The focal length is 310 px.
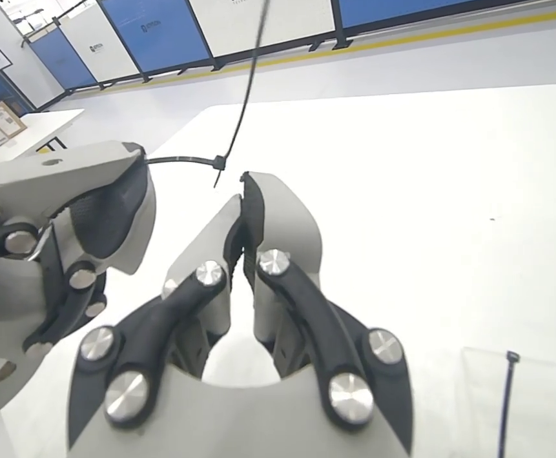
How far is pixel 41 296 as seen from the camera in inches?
4.19

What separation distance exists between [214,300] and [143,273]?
30.7 centimetres

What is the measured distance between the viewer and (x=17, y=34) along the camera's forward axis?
3.166 metres

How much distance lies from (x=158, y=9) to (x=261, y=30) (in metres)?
1.133

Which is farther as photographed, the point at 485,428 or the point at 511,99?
the point at 511,99

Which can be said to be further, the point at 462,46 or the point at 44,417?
the point at 462,46

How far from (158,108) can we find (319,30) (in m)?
1.467

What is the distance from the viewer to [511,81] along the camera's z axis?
4.334 feet

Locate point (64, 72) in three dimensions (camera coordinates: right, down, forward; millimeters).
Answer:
(-2943, -2176, 3501)

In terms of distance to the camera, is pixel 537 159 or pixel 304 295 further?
pixel 537 159

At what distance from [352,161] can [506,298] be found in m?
0.201

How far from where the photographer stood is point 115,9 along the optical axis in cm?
258.5

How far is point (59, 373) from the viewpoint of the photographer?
11.35 inches

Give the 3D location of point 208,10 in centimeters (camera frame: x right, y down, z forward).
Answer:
(-59.6, -192.2, 229.1)

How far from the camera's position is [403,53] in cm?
172.4

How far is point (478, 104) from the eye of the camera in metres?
0.363

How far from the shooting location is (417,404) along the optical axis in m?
0.206
